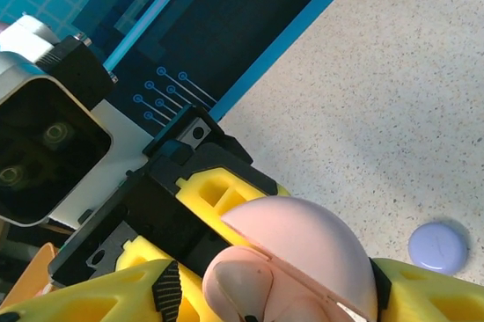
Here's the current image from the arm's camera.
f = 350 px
L/R offset to the pale earbud near (244, 281) ... 0.7 cm left
